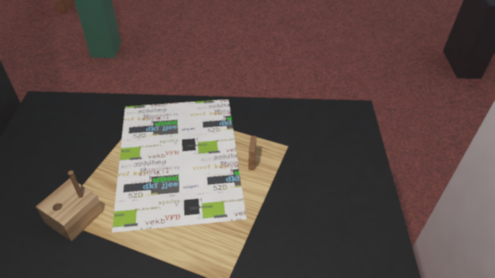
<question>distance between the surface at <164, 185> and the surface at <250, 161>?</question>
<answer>15.3 cm</answer>
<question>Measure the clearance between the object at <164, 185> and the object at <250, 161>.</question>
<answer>1.6 cm</answer>
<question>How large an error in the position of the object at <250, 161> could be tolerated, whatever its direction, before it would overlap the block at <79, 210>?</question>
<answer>25.0 cm</answer>
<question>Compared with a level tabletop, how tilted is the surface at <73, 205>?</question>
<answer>0°</answer>
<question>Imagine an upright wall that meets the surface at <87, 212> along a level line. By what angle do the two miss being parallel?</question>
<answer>0°</answer>
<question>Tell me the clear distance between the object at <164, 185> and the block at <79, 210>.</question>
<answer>1.7 cm</answer>
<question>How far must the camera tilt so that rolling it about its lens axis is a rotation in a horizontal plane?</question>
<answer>45°</answer>
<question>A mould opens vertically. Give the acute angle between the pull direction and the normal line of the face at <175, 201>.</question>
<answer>0°</answer>
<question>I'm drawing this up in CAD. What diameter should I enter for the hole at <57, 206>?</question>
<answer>1.4 cm</answer>
